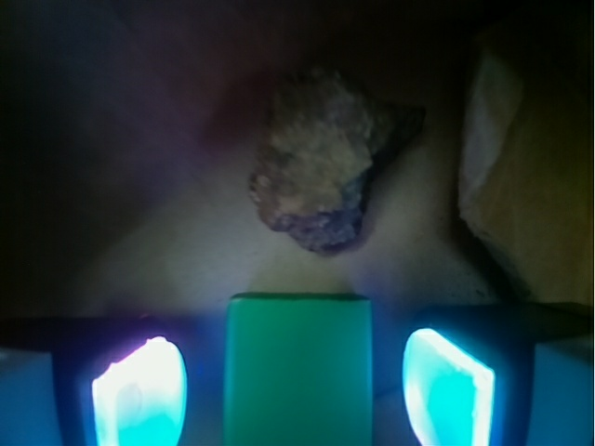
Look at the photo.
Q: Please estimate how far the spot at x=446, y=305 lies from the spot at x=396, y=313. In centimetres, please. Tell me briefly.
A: Measured point to point, the spot at x=446, y=305 and the spot at x=396, y=313 are 1.2cm apart.
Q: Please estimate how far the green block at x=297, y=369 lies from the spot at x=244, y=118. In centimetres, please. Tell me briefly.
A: Measured point to point, the green block at x=297, y=369 and the spot at x=244, y=118 are 5.8cm apart.
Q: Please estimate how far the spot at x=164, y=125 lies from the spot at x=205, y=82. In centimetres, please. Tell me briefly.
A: Measured point to point, the spot at x=164, y=125 and the spot at x=205, y=82 are 1.5cm apart.
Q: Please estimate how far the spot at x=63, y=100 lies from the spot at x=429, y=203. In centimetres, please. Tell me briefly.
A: Measured point to point, the spot at x=63, y=100 and the spot at x=429, y=203 are 9.7cm apart.
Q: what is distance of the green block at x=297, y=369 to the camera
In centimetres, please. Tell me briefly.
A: The z-distance from the camera to the green block at x=297, y=369 is 5.9cm.
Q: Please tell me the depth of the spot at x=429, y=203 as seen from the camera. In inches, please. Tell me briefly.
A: The range from the camera to the spot at x=429, y=203 is 2.9in.
